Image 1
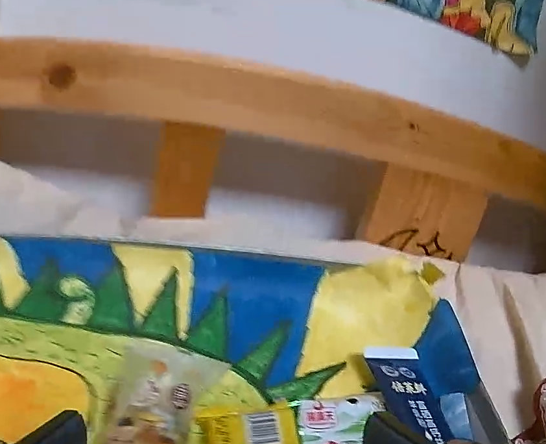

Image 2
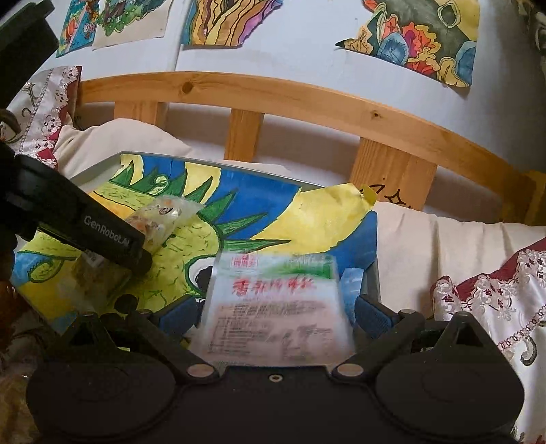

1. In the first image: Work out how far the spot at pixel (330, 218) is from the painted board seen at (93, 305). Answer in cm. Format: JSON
{"estimate_cm": 24}
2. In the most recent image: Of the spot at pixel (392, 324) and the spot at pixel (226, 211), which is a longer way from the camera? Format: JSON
{"estimate": "spot at pixel (226, 211)"}
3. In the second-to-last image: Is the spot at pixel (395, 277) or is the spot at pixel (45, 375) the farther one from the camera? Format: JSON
{"estimate": "spot at pixel (395, 277)"}
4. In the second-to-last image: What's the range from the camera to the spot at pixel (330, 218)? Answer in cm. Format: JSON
{"estimate_cm": 45}
